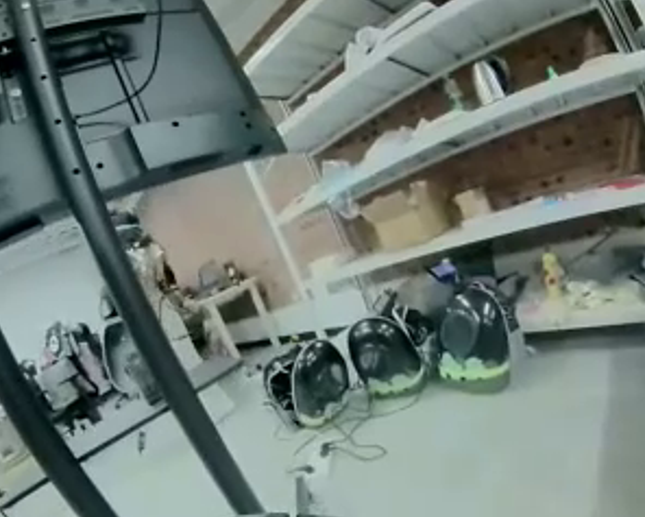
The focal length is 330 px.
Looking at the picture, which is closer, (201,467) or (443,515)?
(443,515)

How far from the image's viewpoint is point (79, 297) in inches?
172.79

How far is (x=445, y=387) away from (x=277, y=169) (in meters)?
2.082

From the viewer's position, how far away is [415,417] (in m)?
1.221

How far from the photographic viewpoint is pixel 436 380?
1450 millimetres

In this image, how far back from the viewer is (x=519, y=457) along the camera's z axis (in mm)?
801

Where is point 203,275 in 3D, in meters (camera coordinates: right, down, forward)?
(-1.198, 0.144, 3.298)

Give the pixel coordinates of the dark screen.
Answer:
[79,118]

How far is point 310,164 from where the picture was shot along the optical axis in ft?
8.359

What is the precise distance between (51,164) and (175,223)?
379.9cm

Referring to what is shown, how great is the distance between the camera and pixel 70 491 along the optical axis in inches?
12.25

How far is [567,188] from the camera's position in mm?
1634

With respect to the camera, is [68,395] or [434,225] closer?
[434,225]

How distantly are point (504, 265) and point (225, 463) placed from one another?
195.2 cm

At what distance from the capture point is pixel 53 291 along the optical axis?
4182mm

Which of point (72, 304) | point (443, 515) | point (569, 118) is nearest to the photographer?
point (443, 515)

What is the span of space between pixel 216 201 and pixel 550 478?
11.231 feet

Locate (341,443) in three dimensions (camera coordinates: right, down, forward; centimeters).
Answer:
(8.5, 74.3, 121.3)
